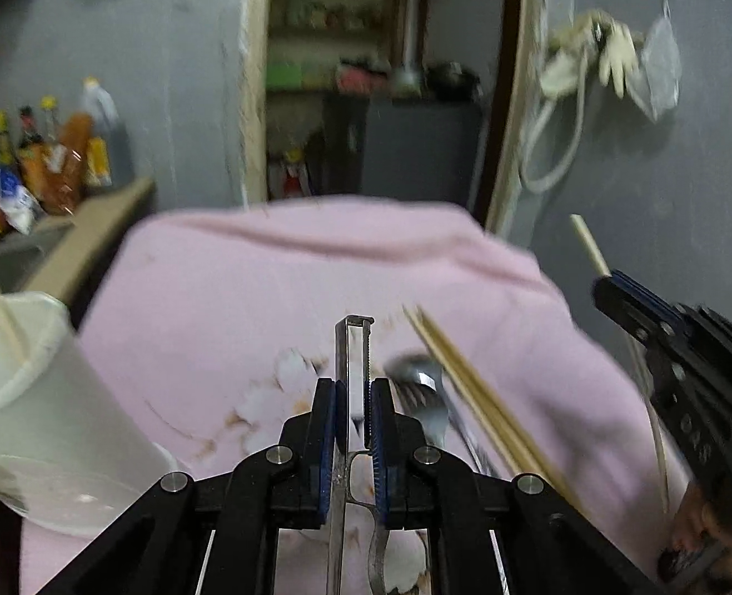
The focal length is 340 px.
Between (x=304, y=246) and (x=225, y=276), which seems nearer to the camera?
(x=225, y=276)

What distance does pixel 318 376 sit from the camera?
23.1cm

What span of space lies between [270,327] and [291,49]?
1.92m

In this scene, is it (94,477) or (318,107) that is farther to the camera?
(318,107)

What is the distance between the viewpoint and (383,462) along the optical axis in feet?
0.24

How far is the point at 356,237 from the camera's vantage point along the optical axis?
0.36m

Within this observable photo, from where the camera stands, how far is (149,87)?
1.627 feet

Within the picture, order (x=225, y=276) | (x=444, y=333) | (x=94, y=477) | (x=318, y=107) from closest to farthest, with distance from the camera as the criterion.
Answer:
(x=94, y=477) → (x=444, y=333) → (x=225, y=276) → (x=318, y=107)

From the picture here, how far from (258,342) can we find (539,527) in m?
0.23

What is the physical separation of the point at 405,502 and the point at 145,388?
0.708 feet

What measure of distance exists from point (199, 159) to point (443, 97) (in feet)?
3.11

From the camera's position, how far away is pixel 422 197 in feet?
4.17

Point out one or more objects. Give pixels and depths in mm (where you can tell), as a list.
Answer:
- pink flower-print cloth (247,282): 305 mm
- white plastic cup (14,410)
- steel spoon (417,368): 244 mm
- slim metal peeler (354,360): 134 mm

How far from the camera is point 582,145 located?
725 millimetres

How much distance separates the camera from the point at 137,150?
563mm

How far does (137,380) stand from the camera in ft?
0.67

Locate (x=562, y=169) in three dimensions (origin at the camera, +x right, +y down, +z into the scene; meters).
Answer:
(0.541, -0.348, 0.776)

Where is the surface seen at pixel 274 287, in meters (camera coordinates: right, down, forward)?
(-0.083, -0.009, 0.303)
